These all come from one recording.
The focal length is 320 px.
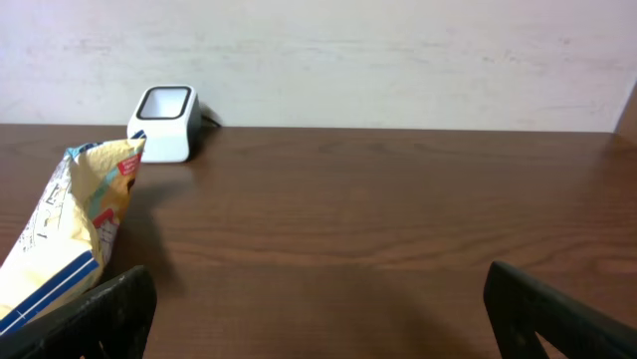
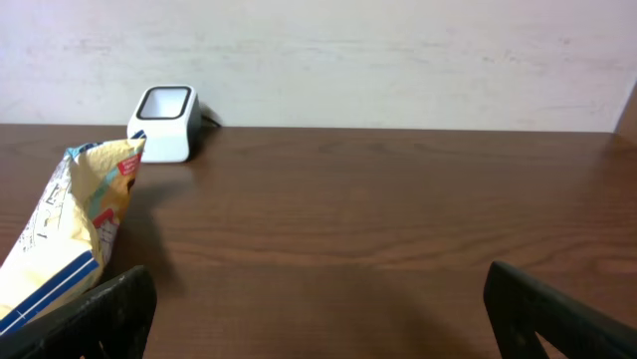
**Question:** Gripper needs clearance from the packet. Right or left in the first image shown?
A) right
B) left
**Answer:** A

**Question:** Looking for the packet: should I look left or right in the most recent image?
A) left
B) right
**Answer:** A

